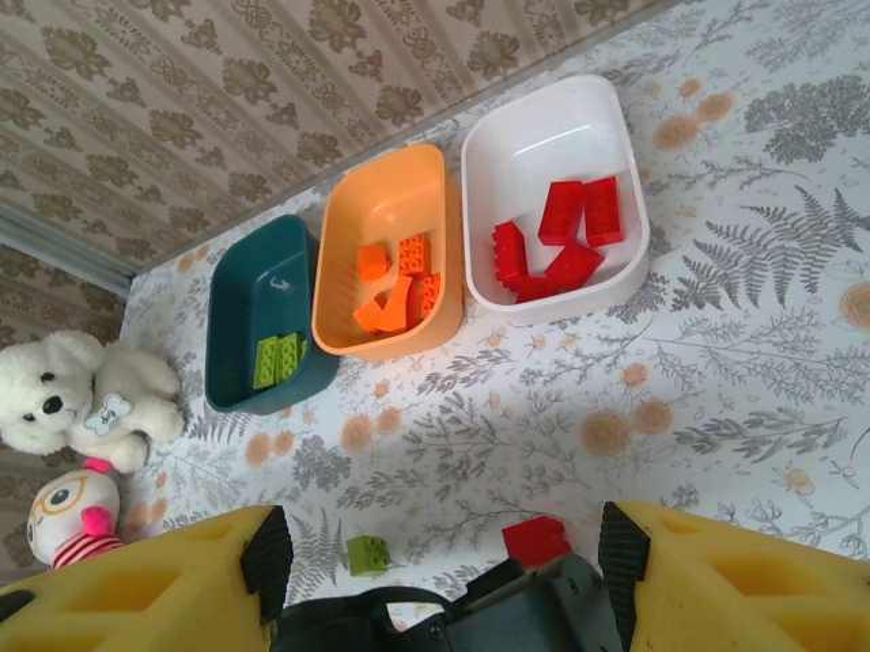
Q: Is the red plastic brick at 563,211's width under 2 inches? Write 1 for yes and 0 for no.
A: 1
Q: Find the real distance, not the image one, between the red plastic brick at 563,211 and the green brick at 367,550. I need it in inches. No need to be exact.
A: 14 inches
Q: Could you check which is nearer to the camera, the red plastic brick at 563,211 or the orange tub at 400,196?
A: The red plastic brick
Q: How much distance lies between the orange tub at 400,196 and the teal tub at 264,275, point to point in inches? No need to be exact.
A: 9 inches
